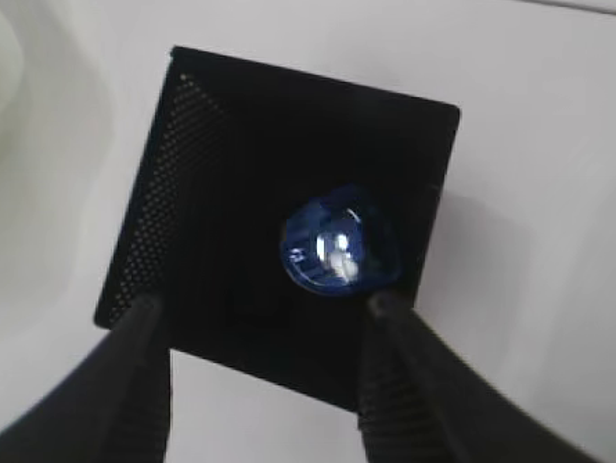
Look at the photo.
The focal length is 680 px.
Query: From the camera, how far is the point at <468, 17>?
[A] 104 inches
[B] 22 inches
[C] 10 inches
[D] 48 inches
Result: C
Query: Guess how far the point at <31, 320> is from the lens.
[A] 6 inches
[B] 11 inches
[C] 3 inches
Result: B
Query: What's the additional depth of the point at <280, 81> compared with the point at <143, 359>? Round it.
Result: 3 inches
Query: Would the point at <389, 380> be more than 9 inches from the camera in this shot?
[A] No
[B] Yes
Result: A
Query: What's the range from the camera to the point at <53, 153>?
[A] 11 inches
[B] 5 inches
Result: A
Query: What is the depth value of the point at <263, 14>?
[A] 5 inches
[B] 2 inches
[C] 11 inches
Result: C
